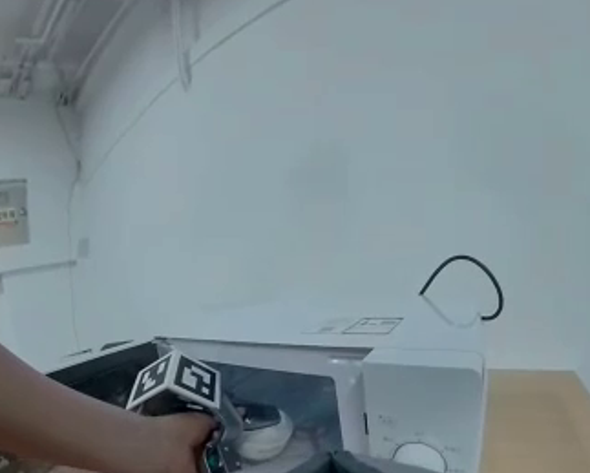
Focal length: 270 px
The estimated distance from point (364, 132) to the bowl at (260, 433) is seventy-seven centimetres.
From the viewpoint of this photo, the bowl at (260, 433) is thirty centimetres away.
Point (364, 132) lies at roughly seventy-seven centimetres from the camera.
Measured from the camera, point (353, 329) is twenty-four centimetres away.
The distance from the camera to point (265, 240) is ninety-five centimetres.
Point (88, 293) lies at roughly two hundred four centimetres from the camera.
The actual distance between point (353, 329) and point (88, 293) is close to two hundred fifty-four centimetres.
